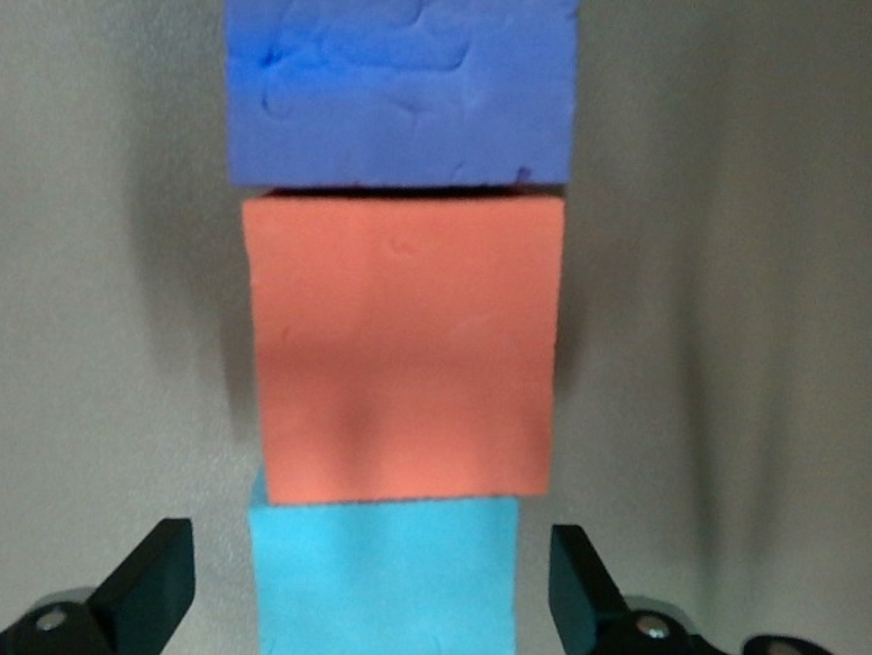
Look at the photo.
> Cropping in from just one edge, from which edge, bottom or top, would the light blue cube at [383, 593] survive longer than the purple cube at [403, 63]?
top
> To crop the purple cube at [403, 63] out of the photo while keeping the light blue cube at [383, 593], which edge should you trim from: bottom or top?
top
